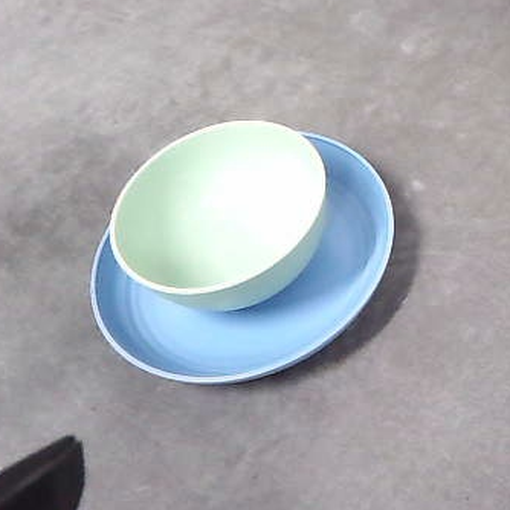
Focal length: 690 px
Measured from the fingertips, the green bowl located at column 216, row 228 is 35.4 centimetres away.
The separation between the fingertips and the blue plate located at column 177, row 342 measures 31.6 centimetres.
